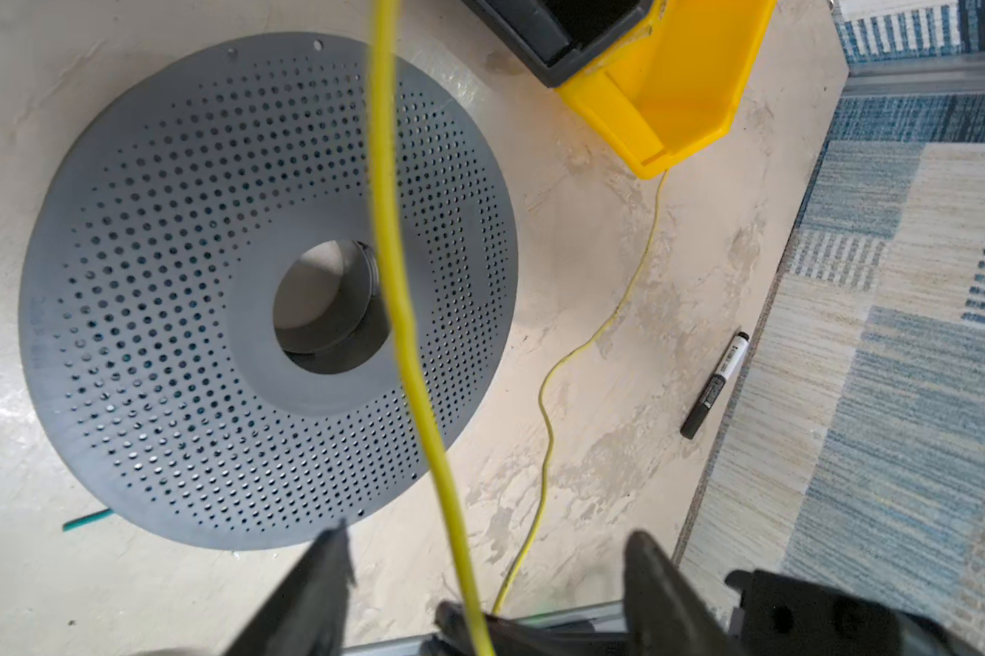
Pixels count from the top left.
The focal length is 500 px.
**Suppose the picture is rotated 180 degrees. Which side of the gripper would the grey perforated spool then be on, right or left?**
right

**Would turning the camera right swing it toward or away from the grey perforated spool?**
away from

